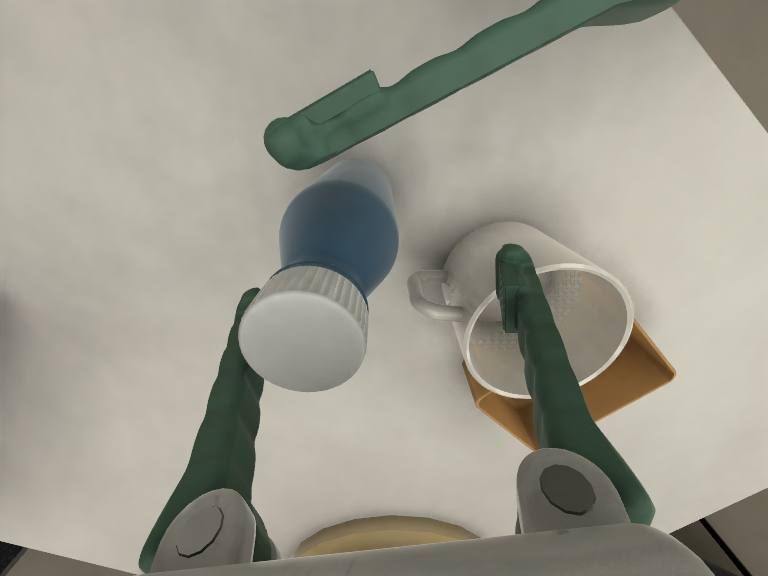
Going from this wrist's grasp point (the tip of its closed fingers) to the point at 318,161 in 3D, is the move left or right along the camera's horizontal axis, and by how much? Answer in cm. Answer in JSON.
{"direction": "left", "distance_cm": 2.1}

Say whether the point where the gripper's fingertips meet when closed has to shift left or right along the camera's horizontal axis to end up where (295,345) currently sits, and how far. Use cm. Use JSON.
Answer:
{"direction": "left", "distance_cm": 2.3}

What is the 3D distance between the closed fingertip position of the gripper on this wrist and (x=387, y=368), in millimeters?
192

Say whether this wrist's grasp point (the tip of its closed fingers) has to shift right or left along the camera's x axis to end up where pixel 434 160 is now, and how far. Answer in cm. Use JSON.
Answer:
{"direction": "right", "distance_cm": 4.1}

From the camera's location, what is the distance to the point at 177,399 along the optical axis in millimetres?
367

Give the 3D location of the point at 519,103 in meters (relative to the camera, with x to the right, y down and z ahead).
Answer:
(0.100, -0.137, 0.229)

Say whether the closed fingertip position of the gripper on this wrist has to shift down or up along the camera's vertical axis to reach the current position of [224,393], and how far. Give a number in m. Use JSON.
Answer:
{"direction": "down", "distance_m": 0.035}

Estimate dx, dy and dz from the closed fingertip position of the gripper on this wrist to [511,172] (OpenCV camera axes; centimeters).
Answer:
(10.4, -9.6, 7.4)

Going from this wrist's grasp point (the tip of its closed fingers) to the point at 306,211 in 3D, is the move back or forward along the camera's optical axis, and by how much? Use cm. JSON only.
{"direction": "back", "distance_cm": 5.1}

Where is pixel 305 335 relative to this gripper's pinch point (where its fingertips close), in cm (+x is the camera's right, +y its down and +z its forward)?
(-2.0, 1.1, -9.7)

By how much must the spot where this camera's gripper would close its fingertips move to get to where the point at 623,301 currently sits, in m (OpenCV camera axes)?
(0.151, 0.007, 0.017)

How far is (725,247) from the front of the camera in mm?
282

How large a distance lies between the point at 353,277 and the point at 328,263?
0.044 feet

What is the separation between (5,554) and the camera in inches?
32.59

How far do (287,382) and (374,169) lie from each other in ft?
0.557

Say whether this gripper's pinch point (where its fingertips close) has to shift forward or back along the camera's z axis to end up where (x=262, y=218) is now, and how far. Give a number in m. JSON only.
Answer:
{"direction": "forward", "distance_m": 0.091}

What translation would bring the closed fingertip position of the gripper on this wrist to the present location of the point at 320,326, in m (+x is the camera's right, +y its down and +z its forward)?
(-0.016, 0.008, -0.098)

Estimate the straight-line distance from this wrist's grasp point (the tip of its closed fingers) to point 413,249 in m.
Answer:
0.114

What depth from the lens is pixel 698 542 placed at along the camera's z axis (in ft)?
4.884

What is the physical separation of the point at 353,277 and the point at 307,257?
1.7cm
